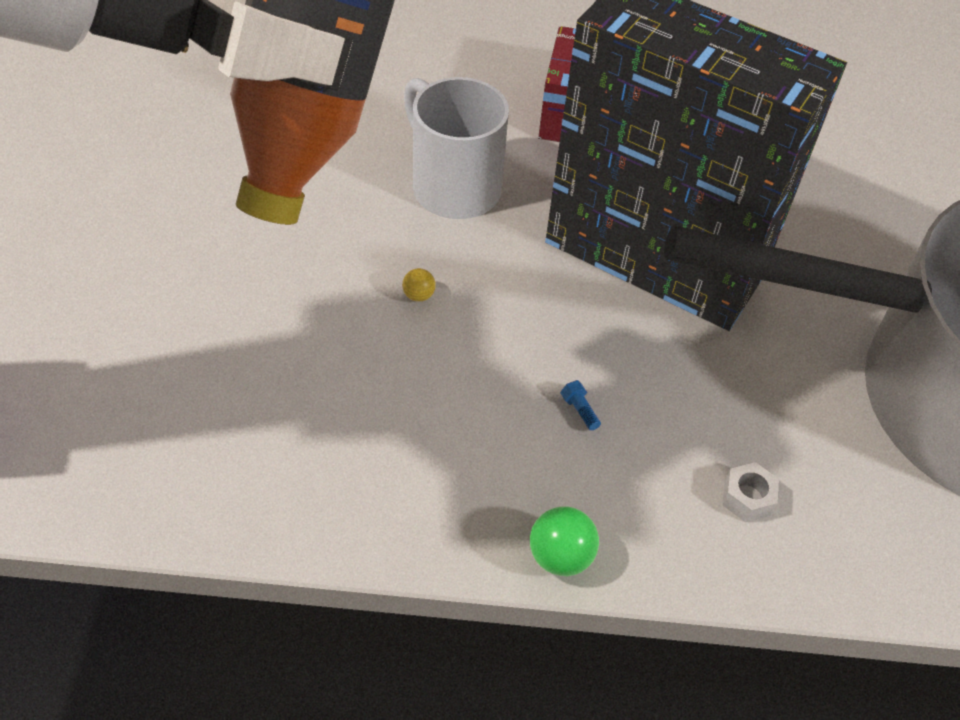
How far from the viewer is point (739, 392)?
2.517 feet

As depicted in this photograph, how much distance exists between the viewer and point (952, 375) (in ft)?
2.194

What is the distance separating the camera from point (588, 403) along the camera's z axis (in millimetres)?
741

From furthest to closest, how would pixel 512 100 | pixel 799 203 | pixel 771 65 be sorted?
pixel 512 100 > pixel 799 203 > pixel 771 65

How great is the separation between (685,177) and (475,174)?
0.174 meters

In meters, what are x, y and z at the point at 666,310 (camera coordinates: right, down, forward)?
(0.141, -0.037, 0.810)

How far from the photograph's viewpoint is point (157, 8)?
0.417 metres

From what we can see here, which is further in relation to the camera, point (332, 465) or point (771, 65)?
point (332, 465)

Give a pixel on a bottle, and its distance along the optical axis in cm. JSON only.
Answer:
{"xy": [302, 112], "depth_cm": 46.5}

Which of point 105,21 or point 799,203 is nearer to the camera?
point 105,21

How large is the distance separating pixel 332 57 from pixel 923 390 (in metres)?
0.454

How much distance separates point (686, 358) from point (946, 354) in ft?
0.595

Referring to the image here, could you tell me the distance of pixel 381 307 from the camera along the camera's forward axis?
798 mm

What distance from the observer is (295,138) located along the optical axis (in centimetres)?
47.2

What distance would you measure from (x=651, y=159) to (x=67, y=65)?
54.1cm

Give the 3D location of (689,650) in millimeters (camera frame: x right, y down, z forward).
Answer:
(285, 395, 1458)

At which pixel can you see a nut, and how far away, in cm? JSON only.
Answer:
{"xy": [756, 481], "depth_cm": 71.4}

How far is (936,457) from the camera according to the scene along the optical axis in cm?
71.6

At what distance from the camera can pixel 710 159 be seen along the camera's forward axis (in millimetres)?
699
